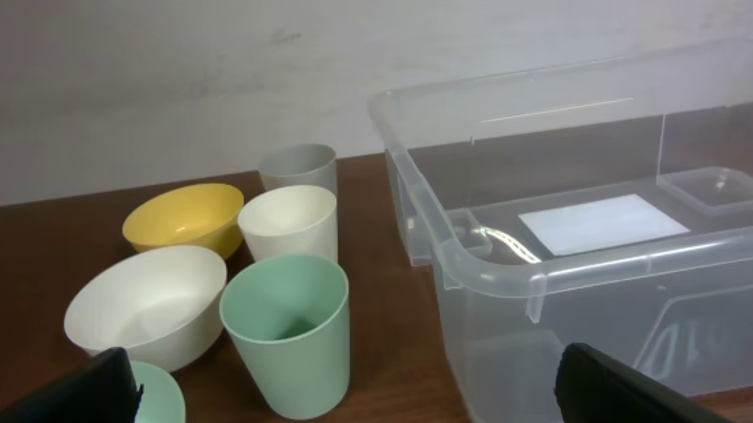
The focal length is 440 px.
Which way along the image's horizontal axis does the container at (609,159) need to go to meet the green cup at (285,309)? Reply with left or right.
left
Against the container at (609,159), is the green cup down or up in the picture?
down
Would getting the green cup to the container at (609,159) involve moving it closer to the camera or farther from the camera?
farther
